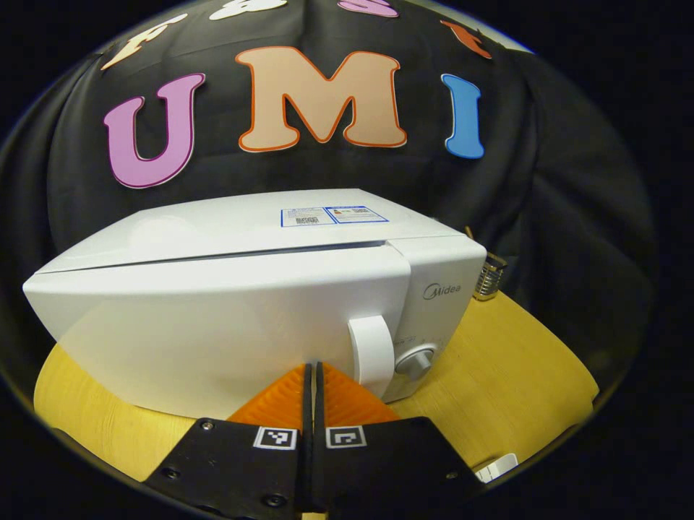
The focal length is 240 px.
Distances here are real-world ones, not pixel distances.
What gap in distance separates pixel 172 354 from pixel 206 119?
49.2 cm

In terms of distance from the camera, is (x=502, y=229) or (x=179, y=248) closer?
(x=179, y=248)

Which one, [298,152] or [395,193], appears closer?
[298,152]

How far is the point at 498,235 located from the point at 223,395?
0.860 metres

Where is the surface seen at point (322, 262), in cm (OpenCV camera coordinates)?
(-1.3, 0.1, 11.7)

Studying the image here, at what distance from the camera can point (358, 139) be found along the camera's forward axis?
0.435 m

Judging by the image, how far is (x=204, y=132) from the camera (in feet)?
1.116

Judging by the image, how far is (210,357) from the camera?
0.115 meters

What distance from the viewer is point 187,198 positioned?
15.71 inches

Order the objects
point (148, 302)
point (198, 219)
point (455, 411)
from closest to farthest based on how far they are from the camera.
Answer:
point (148, 302) → point (198, 219) → point (455, 411)

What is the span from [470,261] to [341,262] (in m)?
0.095

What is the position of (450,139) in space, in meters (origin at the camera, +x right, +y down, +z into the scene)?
(0.284, -0.352, 0.480)

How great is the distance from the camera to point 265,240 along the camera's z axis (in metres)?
0.140

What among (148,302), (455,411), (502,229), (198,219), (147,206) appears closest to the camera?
(148,302)

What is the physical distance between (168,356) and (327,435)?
0.123m

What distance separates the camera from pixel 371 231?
0.535ft

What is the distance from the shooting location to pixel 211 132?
1.133ft

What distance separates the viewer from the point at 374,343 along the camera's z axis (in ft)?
0.399

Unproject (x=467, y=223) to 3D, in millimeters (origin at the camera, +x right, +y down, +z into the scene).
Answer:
(359, -121, 610)

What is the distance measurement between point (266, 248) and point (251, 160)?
38.3cm

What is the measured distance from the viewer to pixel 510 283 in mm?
772

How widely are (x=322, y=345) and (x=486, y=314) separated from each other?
46.2 centimetres

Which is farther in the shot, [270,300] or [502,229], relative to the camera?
[502,229]
